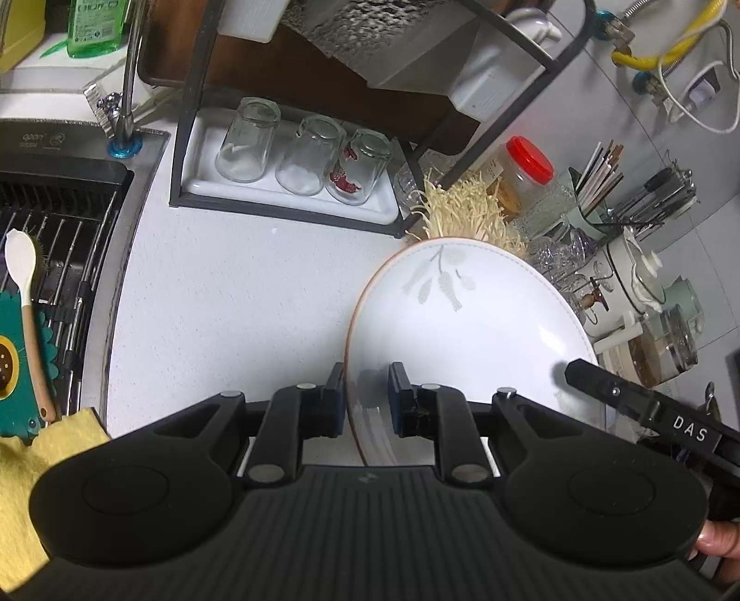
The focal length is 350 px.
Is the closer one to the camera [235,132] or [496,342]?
[496,342]

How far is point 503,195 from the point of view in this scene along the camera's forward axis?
50.9 centimetres

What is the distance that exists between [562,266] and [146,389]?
548 millimetres

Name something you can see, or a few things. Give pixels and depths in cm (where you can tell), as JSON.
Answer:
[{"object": "white counter", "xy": [241, 296], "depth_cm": 30.8}, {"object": "large white plate", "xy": [467, 333], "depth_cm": 20.6}, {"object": "sink", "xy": [51, 259]}]

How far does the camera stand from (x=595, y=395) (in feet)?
0.574

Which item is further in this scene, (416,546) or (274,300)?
(274,300)

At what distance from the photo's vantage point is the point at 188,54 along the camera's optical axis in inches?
9.86

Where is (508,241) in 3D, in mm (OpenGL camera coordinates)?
(175, 62, -408)

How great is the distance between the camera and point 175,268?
28.6 cm

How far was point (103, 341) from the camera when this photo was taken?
0.733ft

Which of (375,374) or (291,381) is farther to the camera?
(291,381)

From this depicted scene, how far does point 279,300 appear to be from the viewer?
32.7cm

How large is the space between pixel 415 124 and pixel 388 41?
16.4 cm

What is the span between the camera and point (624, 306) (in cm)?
54.1

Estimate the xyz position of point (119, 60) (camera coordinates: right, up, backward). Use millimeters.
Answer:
(-326, 300, -283)

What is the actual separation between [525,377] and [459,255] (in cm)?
9.1

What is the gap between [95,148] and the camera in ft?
0.939

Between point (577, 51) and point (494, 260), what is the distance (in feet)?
0.756
